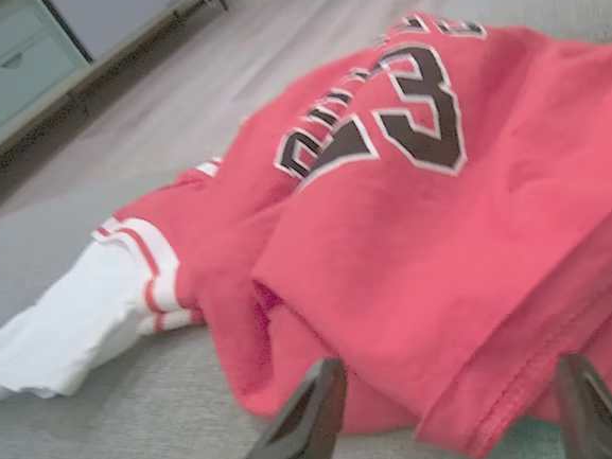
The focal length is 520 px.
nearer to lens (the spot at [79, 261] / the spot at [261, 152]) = The spot at [261, 152].
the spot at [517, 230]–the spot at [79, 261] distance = 26.9 cm.
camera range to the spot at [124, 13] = 253.3 cm.
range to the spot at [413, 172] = 20.1 cm.
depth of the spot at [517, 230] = 16.6 cm.
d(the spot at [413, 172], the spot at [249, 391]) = 9.9 cm.
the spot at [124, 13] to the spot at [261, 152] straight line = 248.6 cm.
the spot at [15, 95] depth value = 214.2 cm.
